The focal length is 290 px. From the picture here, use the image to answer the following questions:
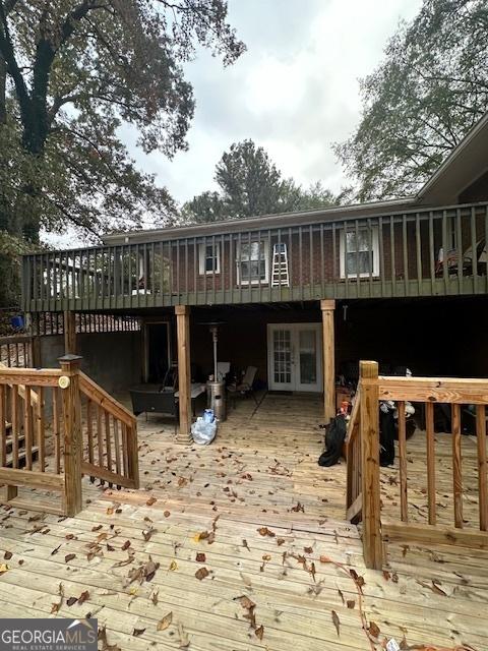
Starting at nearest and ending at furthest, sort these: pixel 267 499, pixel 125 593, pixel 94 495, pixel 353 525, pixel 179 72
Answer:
pixel 125 593 → pixel 353 525 → pixel 94 495 → pixel 267 499 → pixel 179 72

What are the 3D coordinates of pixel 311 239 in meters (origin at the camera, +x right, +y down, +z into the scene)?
(1.15, -1.47, 5.01)

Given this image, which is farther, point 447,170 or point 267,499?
point 447,170

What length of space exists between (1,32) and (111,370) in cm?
1240

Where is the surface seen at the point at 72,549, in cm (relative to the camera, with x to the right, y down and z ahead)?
(-118, 154, 202)

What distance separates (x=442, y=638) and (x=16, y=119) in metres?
16.9

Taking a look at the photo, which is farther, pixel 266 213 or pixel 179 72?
pixel 266 213

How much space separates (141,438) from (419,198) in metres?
8.21

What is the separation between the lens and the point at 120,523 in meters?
2.30

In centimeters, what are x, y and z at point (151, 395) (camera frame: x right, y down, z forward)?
(-183, 138, 584)

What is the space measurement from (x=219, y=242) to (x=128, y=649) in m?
5.43

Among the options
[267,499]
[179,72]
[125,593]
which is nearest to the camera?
[125,593]

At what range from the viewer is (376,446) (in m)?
1.77

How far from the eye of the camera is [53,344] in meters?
6.80

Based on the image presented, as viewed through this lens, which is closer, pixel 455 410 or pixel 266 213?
pixel 455 410

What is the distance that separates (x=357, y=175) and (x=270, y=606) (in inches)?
650

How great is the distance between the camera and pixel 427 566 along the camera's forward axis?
1.80 meters

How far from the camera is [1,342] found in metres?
5.66

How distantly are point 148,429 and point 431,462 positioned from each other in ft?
18.0

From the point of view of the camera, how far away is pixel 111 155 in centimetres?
1356

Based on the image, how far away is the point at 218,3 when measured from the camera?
10.3m

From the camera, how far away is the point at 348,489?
2666 millimetres

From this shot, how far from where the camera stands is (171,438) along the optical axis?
5.51 meters
